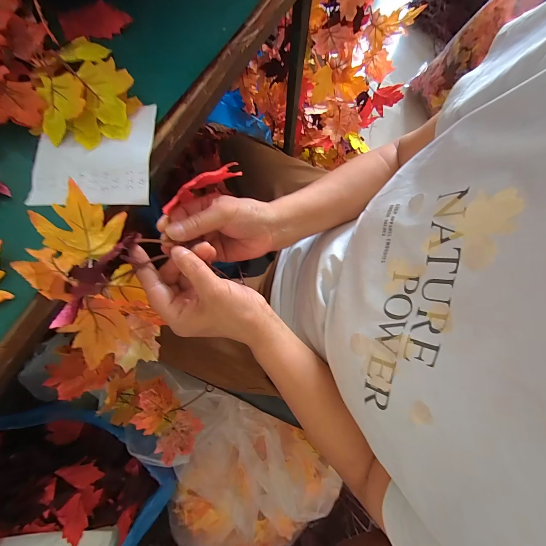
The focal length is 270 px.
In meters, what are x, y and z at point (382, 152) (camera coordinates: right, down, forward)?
(0.141, -0.155, 0.344)

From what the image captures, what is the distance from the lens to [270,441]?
524mm

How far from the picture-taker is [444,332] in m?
0.184

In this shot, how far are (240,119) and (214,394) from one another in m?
0.837

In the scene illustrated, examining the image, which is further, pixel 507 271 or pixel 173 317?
pixel 173 317

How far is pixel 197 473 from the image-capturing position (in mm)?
569

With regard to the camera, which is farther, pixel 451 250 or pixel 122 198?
pixel 122 198

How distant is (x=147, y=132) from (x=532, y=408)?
427mm

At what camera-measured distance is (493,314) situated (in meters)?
0.164

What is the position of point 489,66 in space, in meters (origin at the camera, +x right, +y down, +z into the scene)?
(0.179, -0.171, 0.220)

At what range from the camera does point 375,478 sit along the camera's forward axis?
0.849 ft

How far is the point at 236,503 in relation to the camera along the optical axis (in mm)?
574

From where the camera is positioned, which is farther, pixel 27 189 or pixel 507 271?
pixel 27 189

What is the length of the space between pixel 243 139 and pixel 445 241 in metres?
0.547

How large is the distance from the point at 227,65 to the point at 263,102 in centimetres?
51.6

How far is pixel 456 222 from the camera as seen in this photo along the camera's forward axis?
0.192 meters

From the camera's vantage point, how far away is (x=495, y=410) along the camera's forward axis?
0.148 metres

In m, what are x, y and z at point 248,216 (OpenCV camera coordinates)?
(-0.025, -0.058, 0.270)

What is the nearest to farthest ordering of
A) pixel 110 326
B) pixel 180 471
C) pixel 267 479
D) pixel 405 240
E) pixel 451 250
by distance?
pixel 451 250 < pixel 405 240 < pixel 110 326 < pixel 267 479 < pixel 180 471

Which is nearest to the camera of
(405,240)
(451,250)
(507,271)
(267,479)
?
(507,271)

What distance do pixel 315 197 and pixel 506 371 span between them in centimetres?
22.9

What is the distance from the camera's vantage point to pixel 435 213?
0.205m

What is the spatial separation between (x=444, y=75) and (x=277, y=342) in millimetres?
1362
